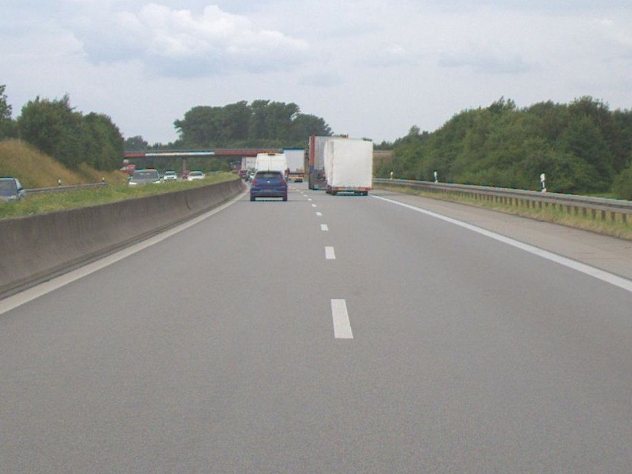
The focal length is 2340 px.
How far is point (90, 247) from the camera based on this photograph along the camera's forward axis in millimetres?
35968

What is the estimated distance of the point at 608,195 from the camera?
60.7 metres

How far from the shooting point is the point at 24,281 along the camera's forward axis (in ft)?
92.2

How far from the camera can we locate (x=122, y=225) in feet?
139
